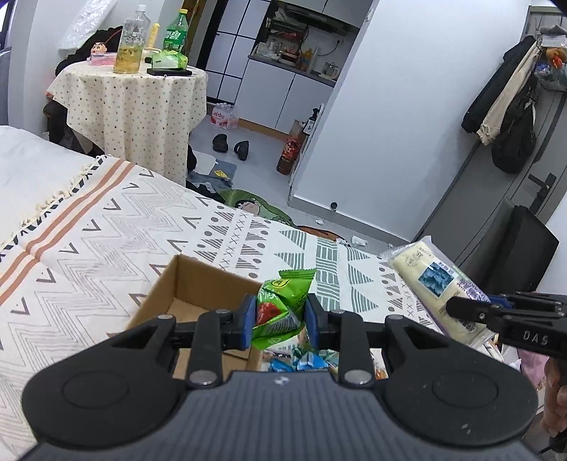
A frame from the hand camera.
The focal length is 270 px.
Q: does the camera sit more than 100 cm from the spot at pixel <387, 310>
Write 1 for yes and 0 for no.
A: 0
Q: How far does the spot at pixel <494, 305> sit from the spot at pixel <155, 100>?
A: The distance is about 87.7 cm.
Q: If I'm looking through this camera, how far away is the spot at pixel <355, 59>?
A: It's 112.9 cm away.
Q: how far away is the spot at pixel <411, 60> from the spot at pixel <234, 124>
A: Around 178.1 cm, point to point.
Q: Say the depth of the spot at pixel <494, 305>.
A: Estimated at 14.5 cm.
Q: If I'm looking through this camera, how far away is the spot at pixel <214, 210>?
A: 63.9 cm.
